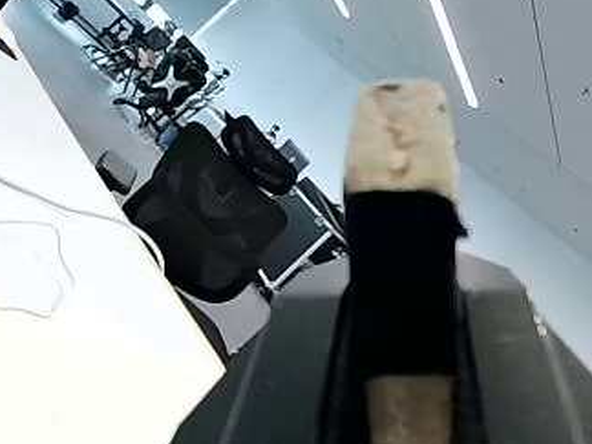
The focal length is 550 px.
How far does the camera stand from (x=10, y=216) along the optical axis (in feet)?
2.447

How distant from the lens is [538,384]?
59mm

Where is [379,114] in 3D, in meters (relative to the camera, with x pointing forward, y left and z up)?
(0.075, -0.011, 0.015)

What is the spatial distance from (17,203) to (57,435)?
0.390 m

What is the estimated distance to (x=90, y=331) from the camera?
66.8 cm

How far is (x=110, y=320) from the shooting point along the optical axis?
2.366 feet

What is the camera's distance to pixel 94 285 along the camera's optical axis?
2.496 feet

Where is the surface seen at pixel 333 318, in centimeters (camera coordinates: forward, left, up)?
(7.6, -0.5, -1.3)

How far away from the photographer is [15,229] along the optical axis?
2.399ft

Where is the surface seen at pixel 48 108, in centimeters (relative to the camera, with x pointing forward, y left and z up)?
(125.6, 49.4, 23.1)

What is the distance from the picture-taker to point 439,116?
73 millimetres

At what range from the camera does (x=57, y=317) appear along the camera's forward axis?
642mm

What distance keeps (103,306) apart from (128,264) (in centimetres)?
16.8

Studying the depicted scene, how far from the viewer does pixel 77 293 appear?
2.358ft
